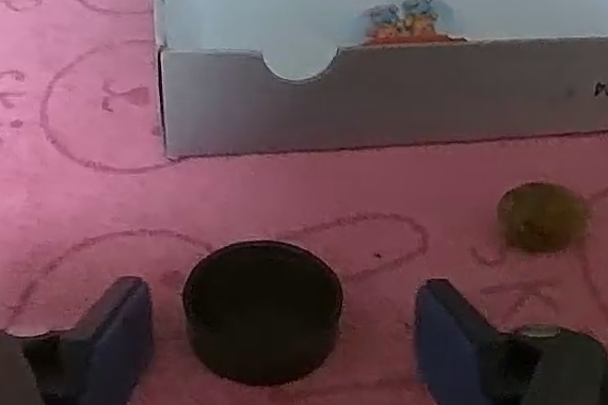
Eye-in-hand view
1. Suppose a half-photo thumbnail must include the part of the shallow white box at pixel [539, 98]. Which half, right or left, should it show?
1) right 2) left
1)
2. After the wrist spins the camera 360 degrees about its viewing axis, where does the shallow white box at pixel [539, 98] appear, right or left?
1) right 2) left
1)
